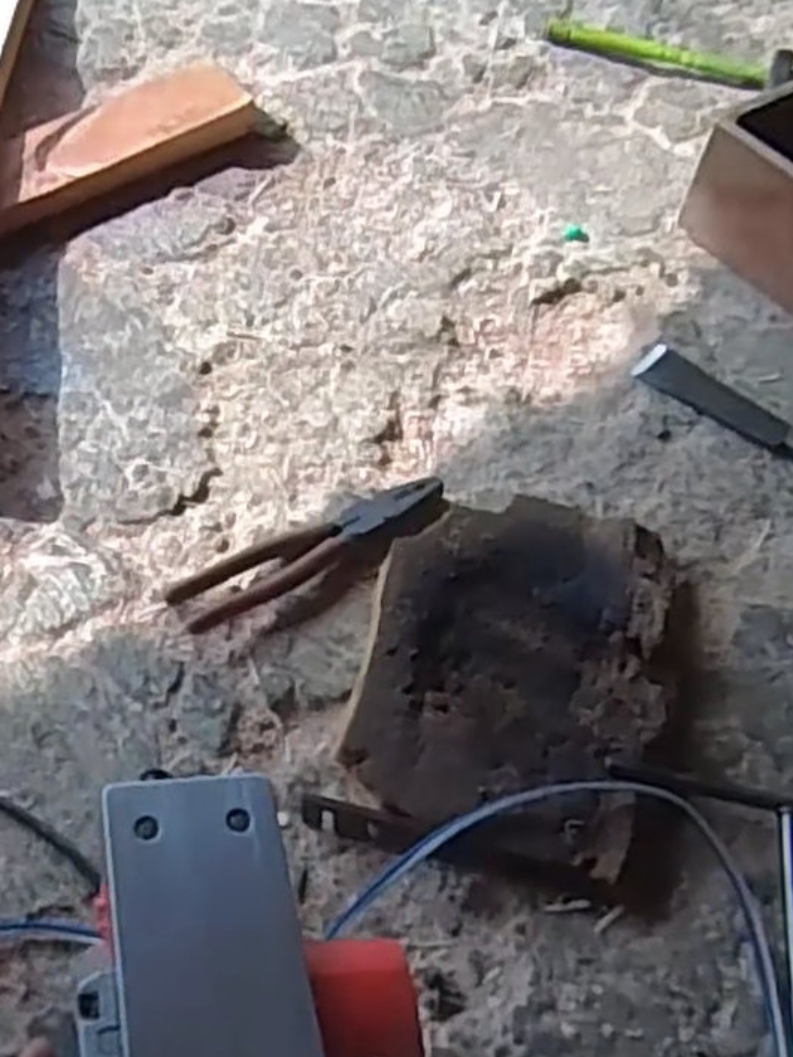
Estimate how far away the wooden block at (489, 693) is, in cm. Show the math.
Opposite edges: (560, 504), (472, 861)
True size across the line of sight ≈ 21.7 cm
Size in the image = √((560 - 472)² + (861 - 504)²) = 368 px
Focal length ≈ 1060 px
Depth = focal length · true size / size in the image = 1060 · 21.7 / 368 = 62.5 cm
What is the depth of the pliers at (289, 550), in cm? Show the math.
Opposite edges: (172, 607), (443, 483)
True size across the line of sight ≈ 19.3 cm
Size in the image = √((443 - 172)² + (607 - 483)²) = 298 px
Depth = focal length · true size / size in the image = 1060 · 19.3 / 298 = 68.7 cm
